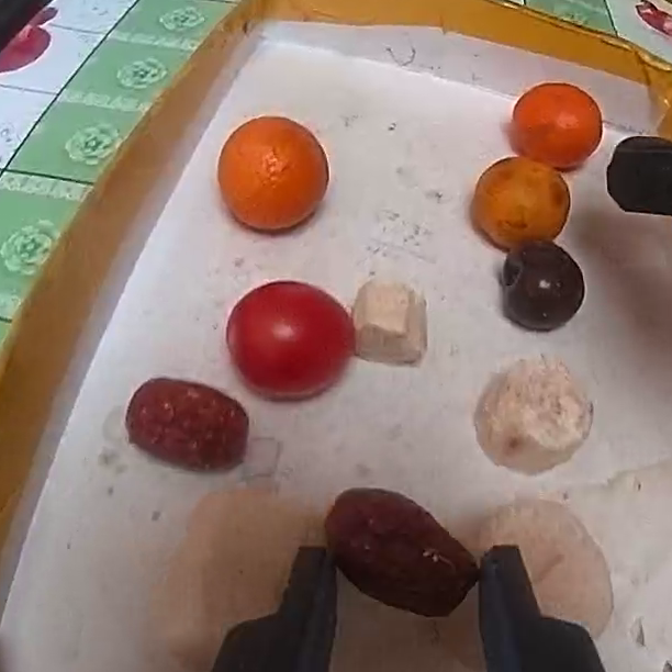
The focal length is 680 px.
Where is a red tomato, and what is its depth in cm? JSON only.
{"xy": [289, 336], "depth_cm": 16.0}
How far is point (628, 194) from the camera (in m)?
0.188
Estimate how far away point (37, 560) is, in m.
0.138
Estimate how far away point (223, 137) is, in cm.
22.2
